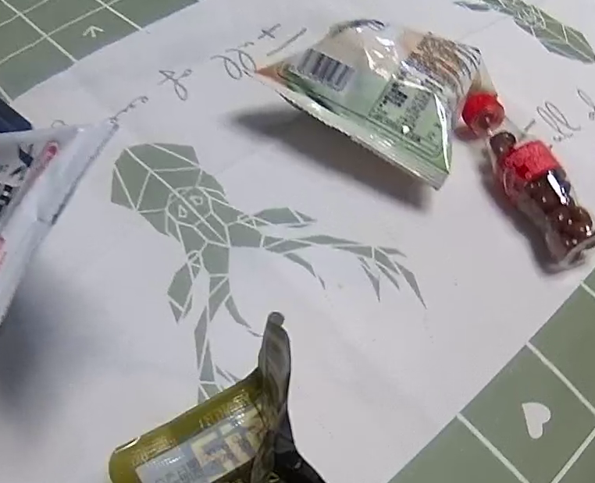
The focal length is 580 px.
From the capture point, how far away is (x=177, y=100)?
314mm

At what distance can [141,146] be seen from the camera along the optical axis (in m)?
0.294

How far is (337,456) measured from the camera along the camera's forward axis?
207mm

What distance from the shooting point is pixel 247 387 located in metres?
0.165

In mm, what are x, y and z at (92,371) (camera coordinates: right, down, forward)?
(-84, 50, 224)

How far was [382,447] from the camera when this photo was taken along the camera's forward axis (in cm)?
20.9

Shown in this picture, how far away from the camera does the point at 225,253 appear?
0.841 ft

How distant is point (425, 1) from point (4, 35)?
0.294m

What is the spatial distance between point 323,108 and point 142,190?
3.70 inches

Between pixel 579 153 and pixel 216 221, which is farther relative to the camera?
pixel 579 153

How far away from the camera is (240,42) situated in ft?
1.133

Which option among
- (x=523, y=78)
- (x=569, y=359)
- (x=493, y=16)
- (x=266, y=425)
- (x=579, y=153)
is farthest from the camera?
(x=493, y=16)

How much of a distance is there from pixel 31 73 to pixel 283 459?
308 millimetres

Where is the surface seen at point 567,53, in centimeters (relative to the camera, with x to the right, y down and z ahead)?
(18.2, -13.8, 36.1)

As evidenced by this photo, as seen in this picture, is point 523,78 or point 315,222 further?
point 523,78

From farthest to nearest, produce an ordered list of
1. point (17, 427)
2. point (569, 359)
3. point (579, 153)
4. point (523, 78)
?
1. point (523, 78)
2. point (579, 153)
3. point (569, 359)
4. point (17, 427)

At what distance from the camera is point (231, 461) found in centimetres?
15.2

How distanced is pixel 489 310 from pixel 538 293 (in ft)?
0.089

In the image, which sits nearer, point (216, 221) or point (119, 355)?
point (119, 355)

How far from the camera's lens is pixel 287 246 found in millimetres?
259

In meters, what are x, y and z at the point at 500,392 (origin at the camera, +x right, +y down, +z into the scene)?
(0.083, 0.059, 0.223)

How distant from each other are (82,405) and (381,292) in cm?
13.3

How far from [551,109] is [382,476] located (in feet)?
0.788
